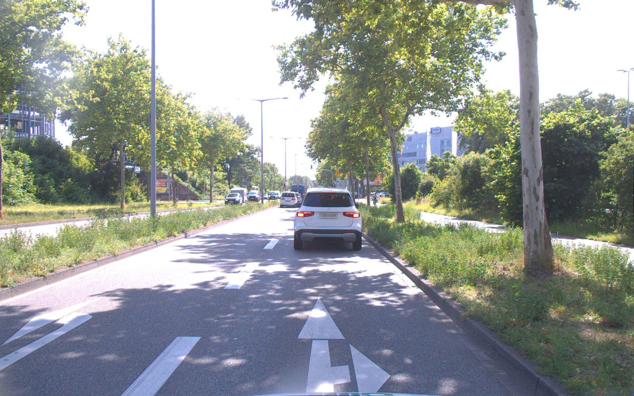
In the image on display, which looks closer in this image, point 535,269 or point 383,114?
point 535,269

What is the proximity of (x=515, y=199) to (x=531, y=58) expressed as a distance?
17.1 metres

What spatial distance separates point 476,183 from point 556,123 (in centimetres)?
1196

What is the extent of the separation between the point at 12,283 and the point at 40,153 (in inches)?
2225

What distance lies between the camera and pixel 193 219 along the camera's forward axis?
67.7ft

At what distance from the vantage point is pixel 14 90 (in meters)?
22.5

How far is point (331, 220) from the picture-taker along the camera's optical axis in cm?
1355

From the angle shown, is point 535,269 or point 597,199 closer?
point 535,269

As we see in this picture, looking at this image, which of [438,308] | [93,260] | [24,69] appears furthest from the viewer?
[24,69]

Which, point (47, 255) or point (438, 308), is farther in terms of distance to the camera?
point (47, 255)

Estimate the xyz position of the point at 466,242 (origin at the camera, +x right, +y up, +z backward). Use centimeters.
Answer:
(329, -104, -1219)

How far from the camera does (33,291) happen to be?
8092 mm

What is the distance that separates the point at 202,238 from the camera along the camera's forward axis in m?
17.9

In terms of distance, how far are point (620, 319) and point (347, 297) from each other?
3.54 m

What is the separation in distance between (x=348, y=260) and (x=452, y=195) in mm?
32065

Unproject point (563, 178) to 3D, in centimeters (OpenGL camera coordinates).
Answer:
(1106, 73, -2449)

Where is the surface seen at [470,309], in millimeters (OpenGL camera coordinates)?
(1760, -1295, -6322)

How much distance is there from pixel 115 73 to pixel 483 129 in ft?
93.1

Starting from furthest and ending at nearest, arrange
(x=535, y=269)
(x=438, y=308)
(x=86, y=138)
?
(x=86, y=138), (x=535, y=269), (x=438, y=308)

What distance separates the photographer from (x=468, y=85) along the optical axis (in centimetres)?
2403

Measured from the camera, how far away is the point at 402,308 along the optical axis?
710 cm

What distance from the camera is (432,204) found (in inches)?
1964

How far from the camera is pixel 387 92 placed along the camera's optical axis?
919 inches
